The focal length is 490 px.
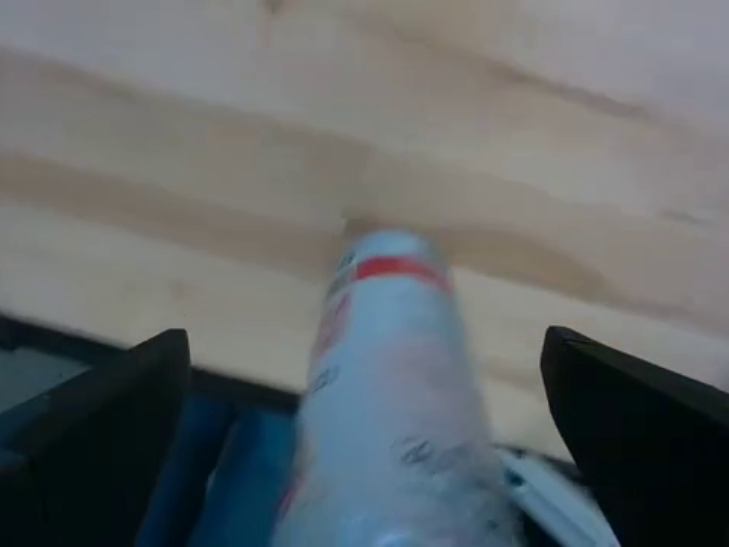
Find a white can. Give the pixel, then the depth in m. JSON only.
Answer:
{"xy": [394, 398], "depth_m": 0.129}

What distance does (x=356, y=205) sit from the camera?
22.5cm

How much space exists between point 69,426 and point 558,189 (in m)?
0.207

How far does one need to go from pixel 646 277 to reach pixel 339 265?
14.3 cm

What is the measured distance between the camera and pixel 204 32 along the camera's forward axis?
193 millimetres

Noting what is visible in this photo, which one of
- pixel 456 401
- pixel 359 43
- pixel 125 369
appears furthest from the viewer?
pixel 359 43

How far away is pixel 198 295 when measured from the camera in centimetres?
24.9

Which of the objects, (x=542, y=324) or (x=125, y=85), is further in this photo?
(x=542, y=324)

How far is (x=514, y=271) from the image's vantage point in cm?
23.9

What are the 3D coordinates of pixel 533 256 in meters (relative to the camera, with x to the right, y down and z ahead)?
(0.078, -0.008, 0.235)

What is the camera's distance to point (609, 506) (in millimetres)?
88

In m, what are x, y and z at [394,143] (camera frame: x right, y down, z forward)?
(0.012, -0.055, 0.211)

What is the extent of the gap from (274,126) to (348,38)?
0.153 feet

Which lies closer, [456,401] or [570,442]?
[570,442]

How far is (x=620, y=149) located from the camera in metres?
0.211

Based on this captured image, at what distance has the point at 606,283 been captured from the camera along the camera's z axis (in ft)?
0.790

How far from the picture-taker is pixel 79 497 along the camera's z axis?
2.59 inches

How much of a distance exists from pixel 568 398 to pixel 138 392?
79 millimetres
